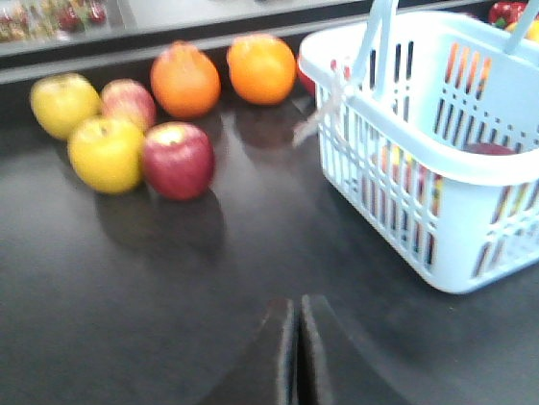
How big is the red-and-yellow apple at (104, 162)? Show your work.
Real span: about 8.4 cm
Endpoints: (103, 192), (107, 117)
Apparent span = sqrt((107 - 103)^2 + (192 - 117)^2) = 75 px
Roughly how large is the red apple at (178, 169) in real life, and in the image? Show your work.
Real span: about 8.7 cm
Endpoints: (178, 122), (178, 199)
Apparent span = 199 - 122 = 77 px
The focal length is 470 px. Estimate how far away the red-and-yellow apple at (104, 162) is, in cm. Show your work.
Depth = focal length * real span / apparent span = 470 * 8.4 / 75 = 52.6 cm
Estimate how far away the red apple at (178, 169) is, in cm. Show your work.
Depth = focal length * real span / apparent span = 470 * 8.7 / 77 = 53.1 cm
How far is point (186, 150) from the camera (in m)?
0.495
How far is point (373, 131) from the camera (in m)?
0.395
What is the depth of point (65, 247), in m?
0.478
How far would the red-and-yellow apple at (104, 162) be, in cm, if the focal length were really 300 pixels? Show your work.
Depth = focal length * real span / apparent span = 300 * 8.4 / 75 = 33.6 cm
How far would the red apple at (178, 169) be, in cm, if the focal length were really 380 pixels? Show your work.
Depth = focal length * real span / apparent span = 380 * 8.7 / 77 = 42.9 cm
